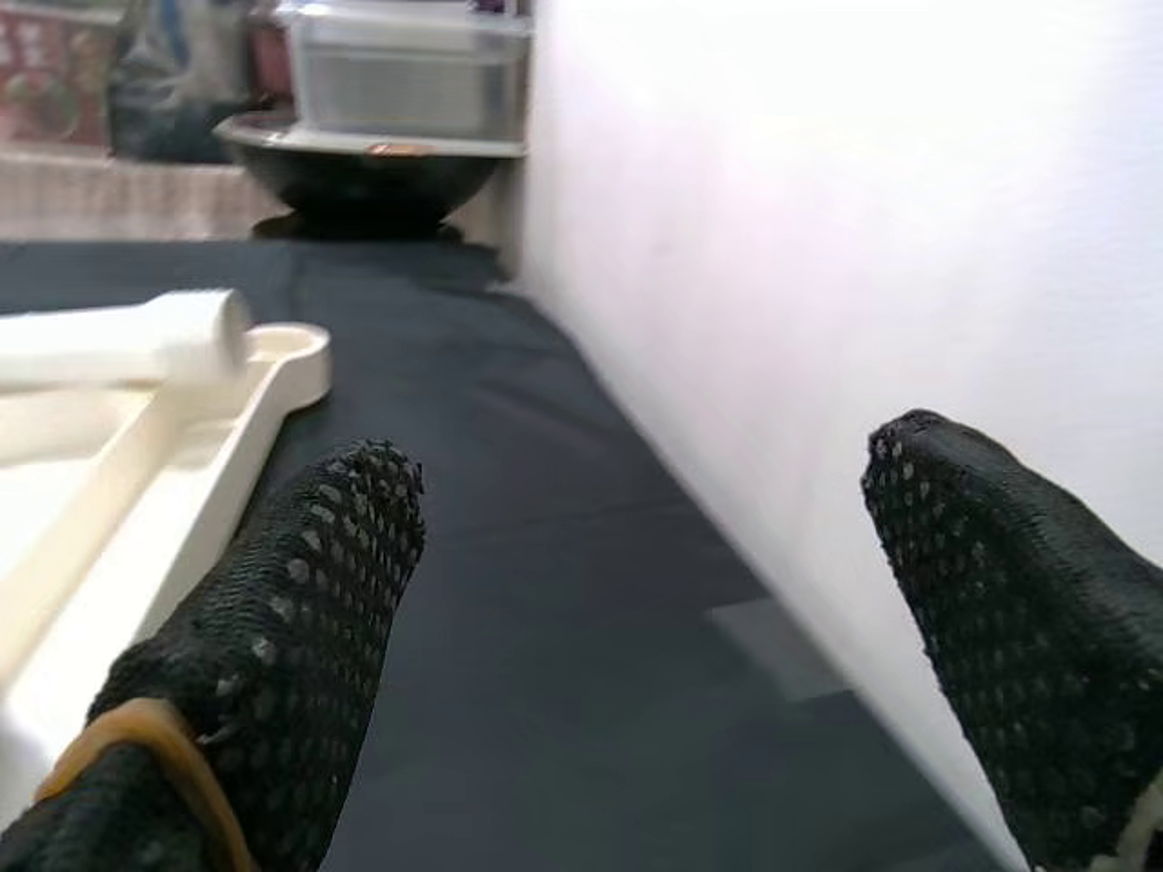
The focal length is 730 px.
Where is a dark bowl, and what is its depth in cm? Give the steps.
Position in the image: (337, 180)
Endpoints: (234, 154), (465, 202)
Span in pixels = sqrt((465 - 234)^2 + (202 - 154)^2) = 236 px
True span ≈ 26.6 cm
Depth = focal length * true span / span in pixels = 730 * 26.6 / 236 = 82.3 cm
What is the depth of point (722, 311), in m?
0.454
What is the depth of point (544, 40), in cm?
77.9
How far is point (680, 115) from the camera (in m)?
0.497
